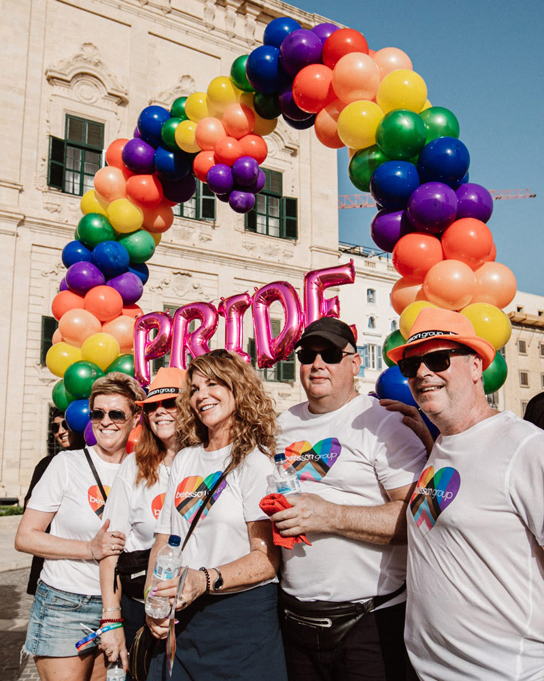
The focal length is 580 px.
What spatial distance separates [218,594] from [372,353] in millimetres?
28308

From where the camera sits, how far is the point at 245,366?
9.95 feet

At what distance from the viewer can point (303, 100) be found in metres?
5.22

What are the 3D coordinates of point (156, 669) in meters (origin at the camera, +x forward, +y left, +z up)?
(2.62, 0.52, -1.48)

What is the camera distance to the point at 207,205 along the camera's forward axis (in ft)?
57.3

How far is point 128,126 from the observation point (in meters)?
16.9

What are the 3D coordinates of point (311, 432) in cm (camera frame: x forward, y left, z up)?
(289, -19, -46)

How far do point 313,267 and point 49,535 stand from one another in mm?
16089

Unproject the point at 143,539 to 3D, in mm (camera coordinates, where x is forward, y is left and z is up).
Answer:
(3254, 717, -1113)

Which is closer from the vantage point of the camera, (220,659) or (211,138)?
(220,659)

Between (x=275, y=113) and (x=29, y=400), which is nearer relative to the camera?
(x=275, y=113)

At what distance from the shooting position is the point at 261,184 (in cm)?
682

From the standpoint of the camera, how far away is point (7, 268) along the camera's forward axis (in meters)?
14.5

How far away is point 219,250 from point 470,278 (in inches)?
546

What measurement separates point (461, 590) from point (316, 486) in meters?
0.84

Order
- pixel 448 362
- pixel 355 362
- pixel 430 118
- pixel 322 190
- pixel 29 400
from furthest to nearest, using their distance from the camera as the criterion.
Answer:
pixel 322 190, pixel 29 400, pixel 430 118, pixel 355 362, pixel 448 362

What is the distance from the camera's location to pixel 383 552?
8.61 ft

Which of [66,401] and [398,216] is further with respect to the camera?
[66,401]

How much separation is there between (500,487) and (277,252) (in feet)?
55.2

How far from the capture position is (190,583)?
2307 mm

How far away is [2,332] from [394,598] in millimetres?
13679

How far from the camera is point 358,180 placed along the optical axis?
502cm

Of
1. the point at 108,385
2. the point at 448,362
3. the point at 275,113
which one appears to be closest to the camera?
the point at 448,362
